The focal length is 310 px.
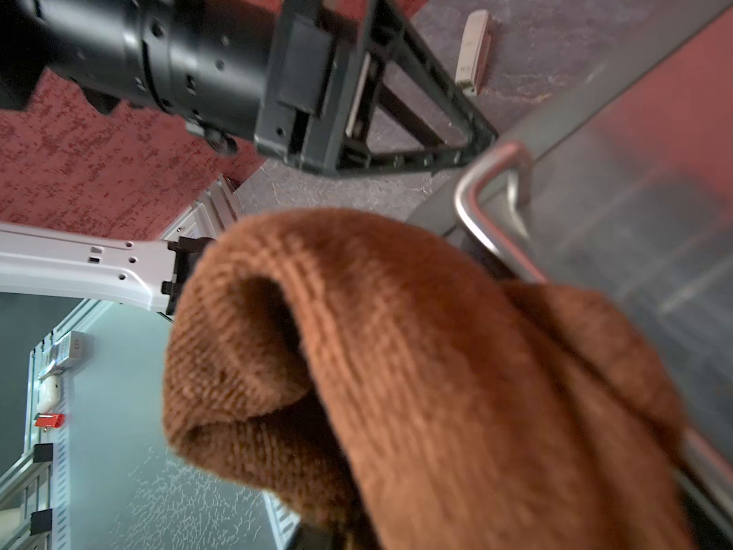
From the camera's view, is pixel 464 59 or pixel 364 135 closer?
pixel 364 135

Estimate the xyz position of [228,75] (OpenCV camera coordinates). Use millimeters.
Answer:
(-60, -80, 130)

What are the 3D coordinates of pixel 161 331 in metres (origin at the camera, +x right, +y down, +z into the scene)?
(-0.362, 0.092, 0.535)

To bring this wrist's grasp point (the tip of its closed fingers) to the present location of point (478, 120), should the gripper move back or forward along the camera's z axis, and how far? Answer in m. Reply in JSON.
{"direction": "forward", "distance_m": 0.040}

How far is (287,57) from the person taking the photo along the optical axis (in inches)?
4.51

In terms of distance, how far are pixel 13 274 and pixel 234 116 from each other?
277 mm

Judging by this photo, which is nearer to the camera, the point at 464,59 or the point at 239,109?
the point at 239,109

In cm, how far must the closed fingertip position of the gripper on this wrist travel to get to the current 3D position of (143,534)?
51.5

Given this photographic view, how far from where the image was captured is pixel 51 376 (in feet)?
1.919

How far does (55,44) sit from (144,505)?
52.3cm

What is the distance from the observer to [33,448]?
52.5 cm

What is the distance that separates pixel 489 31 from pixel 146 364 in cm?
75.2

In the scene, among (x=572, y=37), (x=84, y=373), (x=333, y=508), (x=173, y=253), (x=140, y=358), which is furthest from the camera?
(x=84, y=373)

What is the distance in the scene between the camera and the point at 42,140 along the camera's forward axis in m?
0.444

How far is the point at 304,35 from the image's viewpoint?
11.3 cm

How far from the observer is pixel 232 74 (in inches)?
5.12

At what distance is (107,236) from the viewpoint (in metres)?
0.585

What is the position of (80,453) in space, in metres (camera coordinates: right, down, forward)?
(-0.485, 0.282, 0.512)

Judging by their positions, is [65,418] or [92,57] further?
[65,418]

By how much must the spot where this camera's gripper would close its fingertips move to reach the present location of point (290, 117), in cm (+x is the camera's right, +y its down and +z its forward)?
(-2.8, -10.7, 2.4)

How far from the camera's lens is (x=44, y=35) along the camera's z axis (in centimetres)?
12.5

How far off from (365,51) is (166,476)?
542 mm

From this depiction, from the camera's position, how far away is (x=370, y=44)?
114 mm

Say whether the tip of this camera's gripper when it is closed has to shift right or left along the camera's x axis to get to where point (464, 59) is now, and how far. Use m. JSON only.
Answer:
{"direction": "right", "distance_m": 0.137}

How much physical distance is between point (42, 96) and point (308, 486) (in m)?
0.626

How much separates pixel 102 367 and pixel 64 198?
0.290m

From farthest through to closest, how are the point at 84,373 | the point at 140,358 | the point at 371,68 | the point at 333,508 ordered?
the point at 84,373 → the point at 140,358 → the point at 371,68 → the point at 333,508
